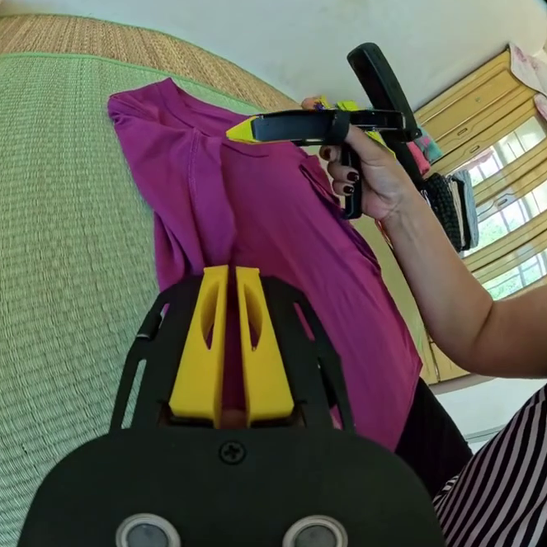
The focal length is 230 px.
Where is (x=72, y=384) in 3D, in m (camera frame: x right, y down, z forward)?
(-0.130, 0.074, 0.105)

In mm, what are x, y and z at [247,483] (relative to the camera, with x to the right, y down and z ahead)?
(-4, 47, 40)

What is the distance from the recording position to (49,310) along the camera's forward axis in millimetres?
110

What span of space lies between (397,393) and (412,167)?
1.28 m

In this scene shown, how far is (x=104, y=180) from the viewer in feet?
0.57

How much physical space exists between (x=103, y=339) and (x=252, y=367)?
0.13 m

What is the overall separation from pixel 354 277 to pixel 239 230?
27.4cm

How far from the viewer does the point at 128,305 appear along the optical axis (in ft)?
0.51

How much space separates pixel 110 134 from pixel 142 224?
0.417 feet

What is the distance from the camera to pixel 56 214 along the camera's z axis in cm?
13.2

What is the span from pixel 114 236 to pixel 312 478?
206 millimetres

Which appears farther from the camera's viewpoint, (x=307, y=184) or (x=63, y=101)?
(x=307, y=184)

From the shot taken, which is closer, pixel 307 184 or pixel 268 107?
pixel 307 184

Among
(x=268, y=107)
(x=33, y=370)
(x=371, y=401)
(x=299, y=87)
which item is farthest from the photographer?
(x=299, y=87)

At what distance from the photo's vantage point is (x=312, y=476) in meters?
0.04

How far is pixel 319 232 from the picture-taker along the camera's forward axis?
433 millimetres

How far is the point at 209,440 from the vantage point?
0.154ft

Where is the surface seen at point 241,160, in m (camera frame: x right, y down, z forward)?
(-0.046, -0.179, 0.343)

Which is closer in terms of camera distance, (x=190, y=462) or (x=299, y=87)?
(x=190, y=462)

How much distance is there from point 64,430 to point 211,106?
47.5 centimetres

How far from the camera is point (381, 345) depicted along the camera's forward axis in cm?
43.1

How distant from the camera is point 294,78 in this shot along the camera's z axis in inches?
30.86

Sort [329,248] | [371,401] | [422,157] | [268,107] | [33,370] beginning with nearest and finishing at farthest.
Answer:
[33,370]
[371,401]
[329,248]
[268,107]
[422,157]
